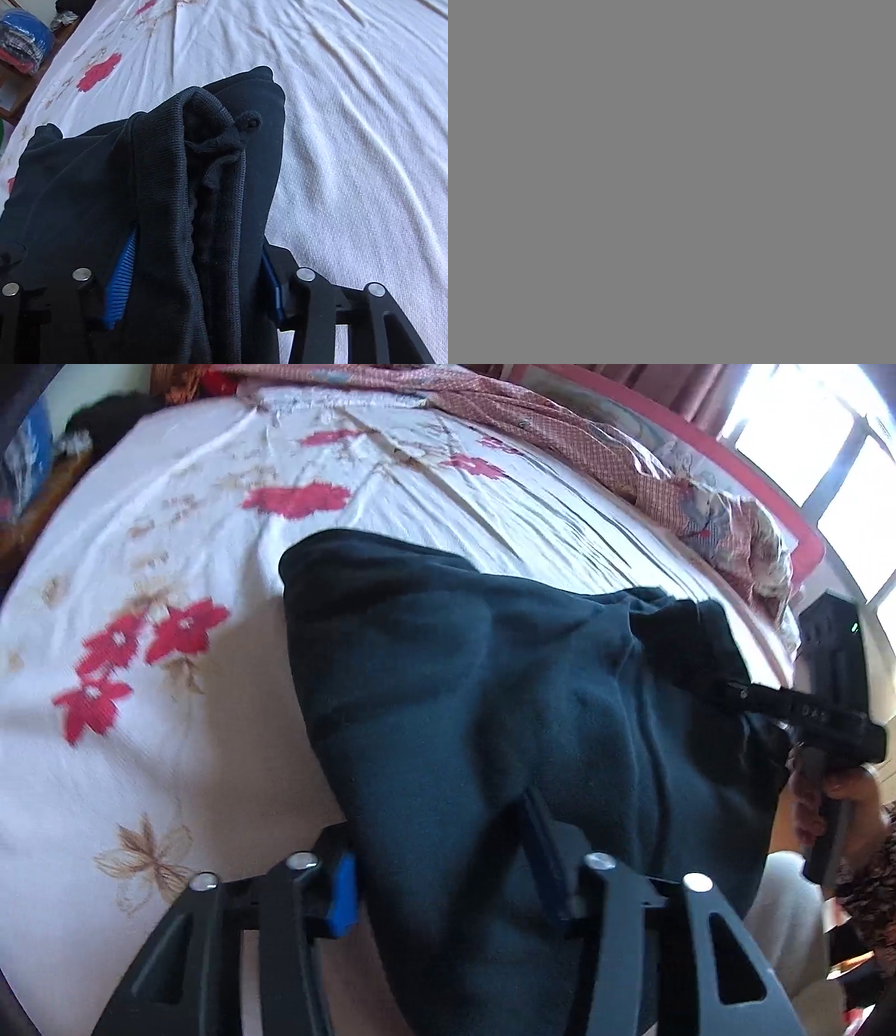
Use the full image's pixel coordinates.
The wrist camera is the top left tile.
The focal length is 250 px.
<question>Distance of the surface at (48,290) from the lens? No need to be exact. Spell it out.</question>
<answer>Fifty-eight millimetres</answer>
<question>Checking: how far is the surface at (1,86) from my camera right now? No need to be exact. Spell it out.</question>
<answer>Eight hundred nineteen millimetres</answer>
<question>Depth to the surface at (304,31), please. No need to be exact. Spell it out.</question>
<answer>One hundred ninety-eight millimetres</answer>
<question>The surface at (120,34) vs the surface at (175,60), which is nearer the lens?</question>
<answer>The surface at (175,60)</answer>
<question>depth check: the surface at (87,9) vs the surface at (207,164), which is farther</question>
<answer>The surface at (87,9)</answer>
